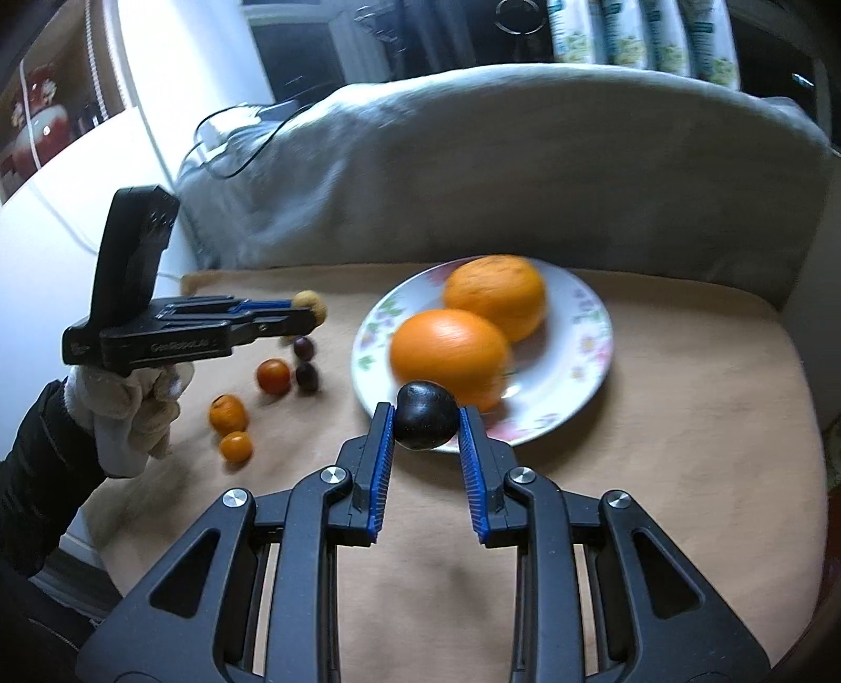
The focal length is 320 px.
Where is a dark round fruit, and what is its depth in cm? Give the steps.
Location: (426, 423)
Endpoints: (425, 450), (427, 382)
Span in the image = √((427 - 425)² + (450 - 382)²) = 68 px
Physical span ≈ 2.6 cm
Depth = focal length × physical span / span in the image = 320 × 2.6 / 68 = 12.2 cm
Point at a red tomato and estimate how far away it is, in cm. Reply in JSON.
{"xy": [274, 376], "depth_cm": 25.0}
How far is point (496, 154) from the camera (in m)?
0.21
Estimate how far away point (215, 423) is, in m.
0.22
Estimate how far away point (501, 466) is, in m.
0.08
